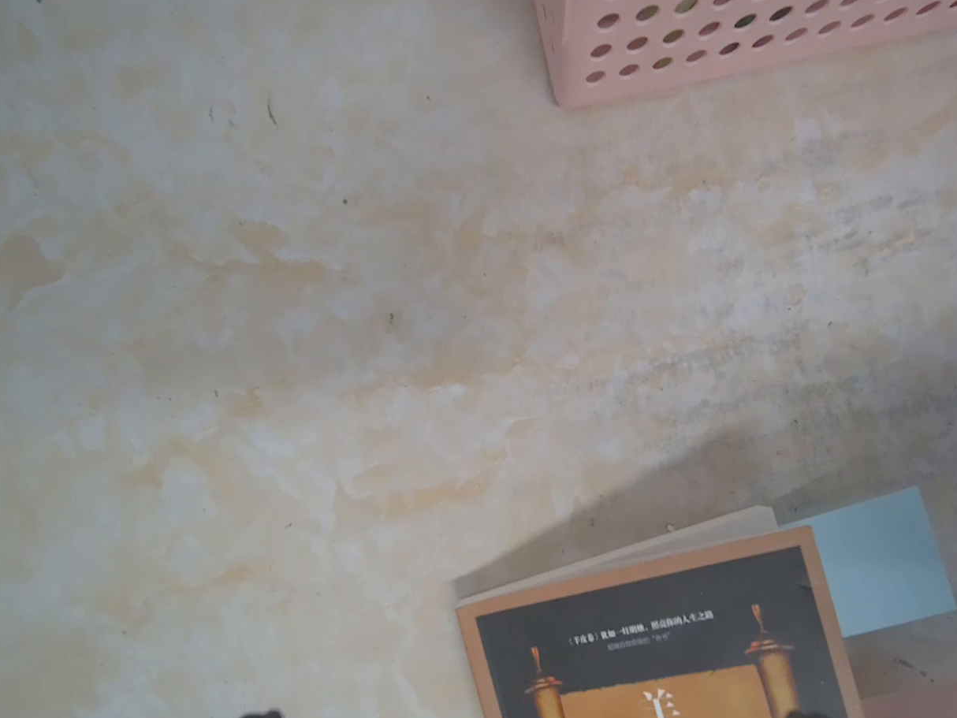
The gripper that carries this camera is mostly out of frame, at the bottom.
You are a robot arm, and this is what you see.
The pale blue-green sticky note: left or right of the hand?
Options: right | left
right

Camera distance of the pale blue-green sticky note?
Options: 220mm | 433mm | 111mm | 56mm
220mm

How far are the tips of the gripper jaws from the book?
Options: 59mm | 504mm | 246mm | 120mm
120mm

